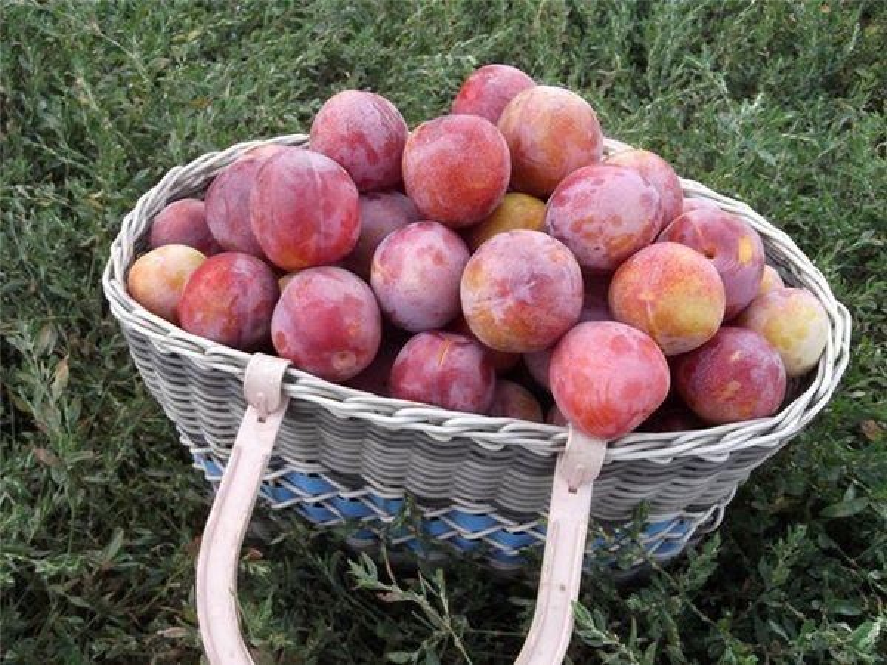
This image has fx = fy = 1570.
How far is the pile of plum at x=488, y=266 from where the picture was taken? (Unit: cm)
65.5 cm
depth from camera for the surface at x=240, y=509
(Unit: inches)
25.5 in
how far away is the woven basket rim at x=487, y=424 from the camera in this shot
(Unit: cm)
63.4 cm
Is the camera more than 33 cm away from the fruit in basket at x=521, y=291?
yep
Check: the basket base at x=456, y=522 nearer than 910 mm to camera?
yep
